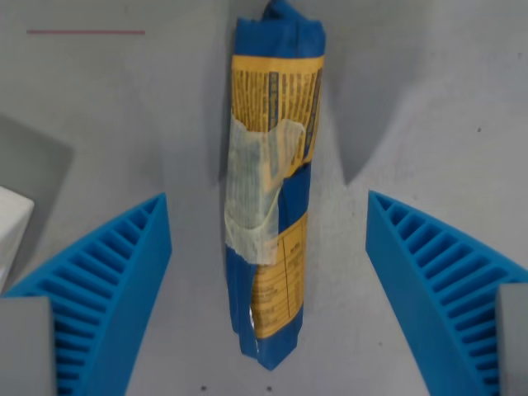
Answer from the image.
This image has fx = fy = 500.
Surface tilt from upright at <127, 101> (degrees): 90
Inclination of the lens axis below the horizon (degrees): 64
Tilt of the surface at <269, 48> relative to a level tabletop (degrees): 37
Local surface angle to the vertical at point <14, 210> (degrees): 2
